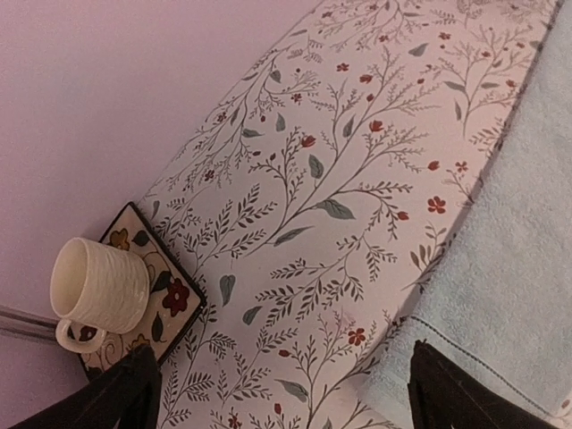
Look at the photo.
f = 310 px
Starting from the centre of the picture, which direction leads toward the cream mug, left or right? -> left
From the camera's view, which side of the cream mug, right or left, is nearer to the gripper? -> right
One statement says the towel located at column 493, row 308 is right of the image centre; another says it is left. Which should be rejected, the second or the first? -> the second
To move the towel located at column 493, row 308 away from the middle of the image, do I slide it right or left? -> right
